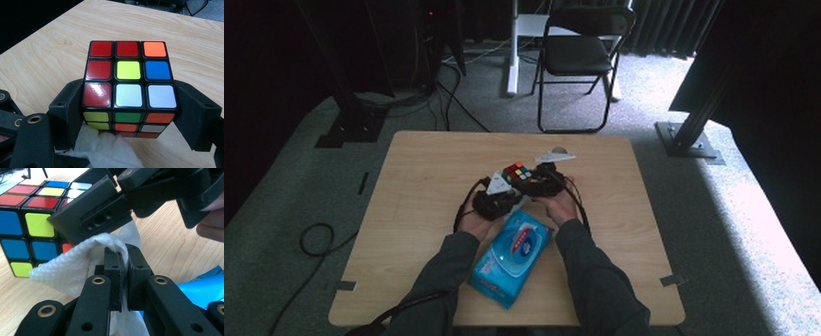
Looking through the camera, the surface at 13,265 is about 100 millimetres away.
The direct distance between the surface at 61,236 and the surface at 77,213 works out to 19 millimetres.
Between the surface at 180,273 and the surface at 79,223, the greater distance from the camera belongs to the surface at 180,273.
